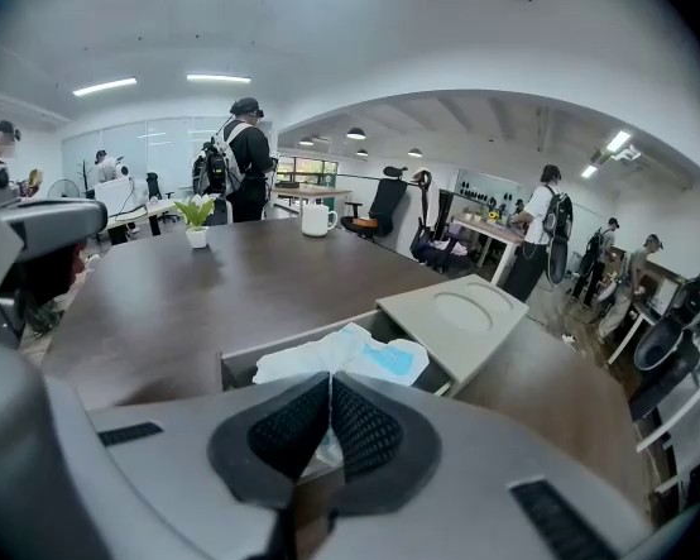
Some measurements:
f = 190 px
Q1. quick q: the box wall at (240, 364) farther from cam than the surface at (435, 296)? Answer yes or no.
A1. No.

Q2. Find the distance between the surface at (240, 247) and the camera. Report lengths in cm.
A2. 46.1 cm.

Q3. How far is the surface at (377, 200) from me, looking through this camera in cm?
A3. 232.9 cm.

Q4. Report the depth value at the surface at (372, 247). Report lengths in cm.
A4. 59.1 cm.

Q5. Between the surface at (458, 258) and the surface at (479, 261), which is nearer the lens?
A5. The surface at (458, 258).

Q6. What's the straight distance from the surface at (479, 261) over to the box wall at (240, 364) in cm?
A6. 359.9 cm.

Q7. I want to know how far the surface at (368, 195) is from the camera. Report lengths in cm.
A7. 260.2 cm.

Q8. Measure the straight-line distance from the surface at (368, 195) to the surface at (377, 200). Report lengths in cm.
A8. 34.7 cm.

